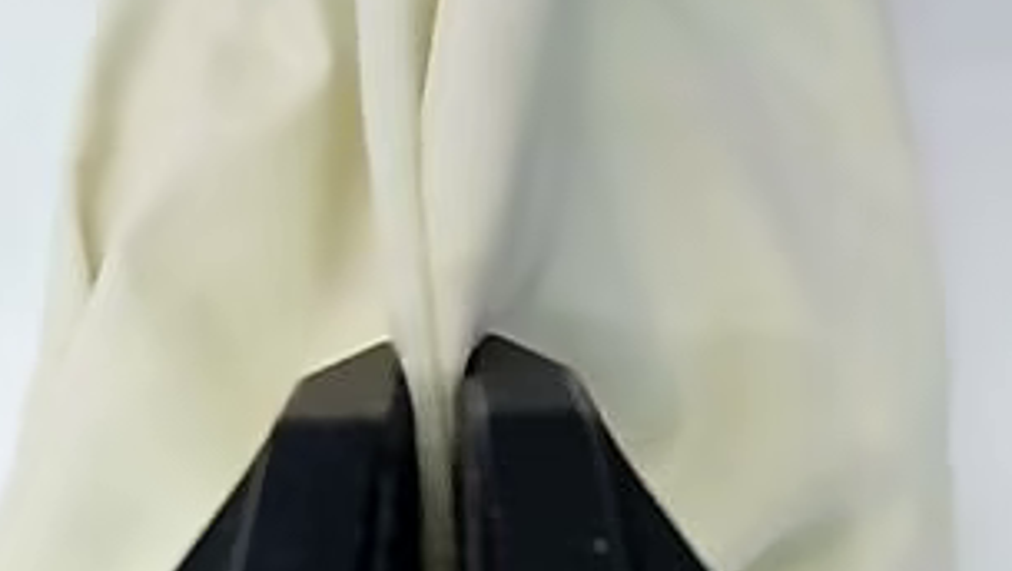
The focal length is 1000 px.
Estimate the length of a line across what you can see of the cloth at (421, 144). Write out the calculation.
Real size ≈ 18.6 cm
Edges: (93, 74), (927, 252)
Size in the image = √((927 - 93)² + (252 - 74)²) = 853 px
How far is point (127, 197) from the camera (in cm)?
21.3
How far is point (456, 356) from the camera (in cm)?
8.4
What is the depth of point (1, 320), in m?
0.21
